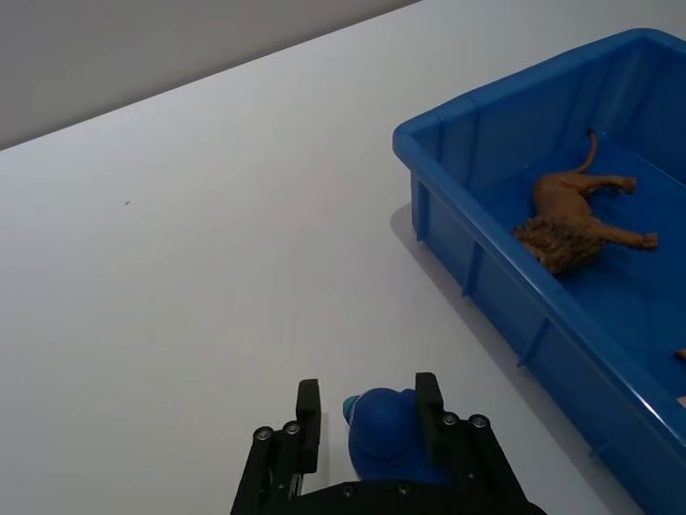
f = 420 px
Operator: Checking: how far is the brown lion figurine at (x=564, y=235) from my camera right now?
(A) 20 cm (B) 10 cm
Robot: (A)
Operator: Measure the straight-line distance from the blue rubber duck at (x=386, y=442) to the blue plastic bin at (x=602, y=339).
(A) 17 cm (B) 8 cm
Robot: (B)
